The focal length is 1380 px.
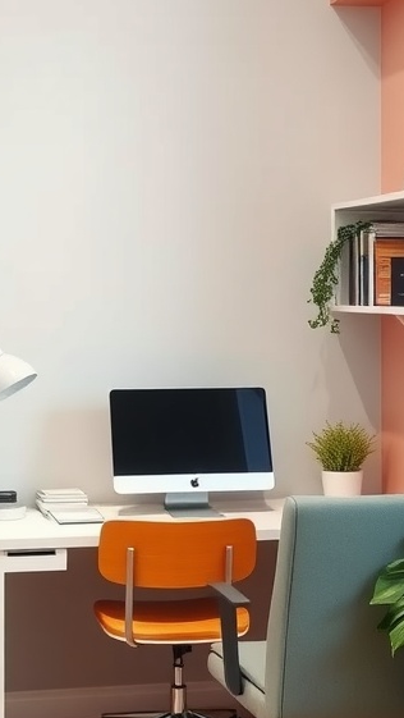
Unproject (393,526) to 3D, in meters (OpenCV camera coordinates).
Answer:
(0.43, 0.38, 3.15)

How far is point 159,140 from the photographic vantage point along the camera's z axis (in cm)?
447

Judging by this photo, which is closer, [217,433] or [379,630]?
[379,630]

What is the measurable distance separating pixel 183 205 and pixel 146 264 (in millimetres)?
230

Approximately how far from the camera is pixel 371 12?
4618 mm

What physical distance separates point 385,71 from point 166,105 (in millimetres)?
750

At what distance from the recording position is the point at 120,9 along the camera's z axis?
442cm

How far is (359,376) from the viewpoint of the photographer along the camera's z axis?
4.64 meters

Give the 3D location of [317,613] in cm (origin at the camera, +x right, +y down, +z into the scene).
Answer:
(26, 58, 315)

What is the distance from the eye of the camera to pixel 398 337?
4.49 metres

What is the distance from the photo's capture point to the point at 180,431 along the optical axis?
4.31 metres

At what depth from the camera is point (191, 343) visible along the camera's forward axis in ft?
14.8

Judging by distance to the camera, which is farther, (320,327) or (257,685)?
(320,327)

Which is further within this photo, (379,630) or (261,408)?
(261,408)

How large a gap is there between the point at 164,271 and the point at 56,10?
90 cm

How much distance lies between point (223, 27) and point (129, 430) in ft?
4.46

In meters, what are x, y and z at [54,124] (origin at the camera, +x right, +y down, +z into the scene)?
(-0.47, -0.75, 4.38)

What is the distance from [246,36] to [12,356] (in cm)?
133

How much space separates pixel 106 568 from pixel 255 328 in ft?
3.80

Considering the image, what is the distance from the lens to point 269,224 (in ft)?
15.0

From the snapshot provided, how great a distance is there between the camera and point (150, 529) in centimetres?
367
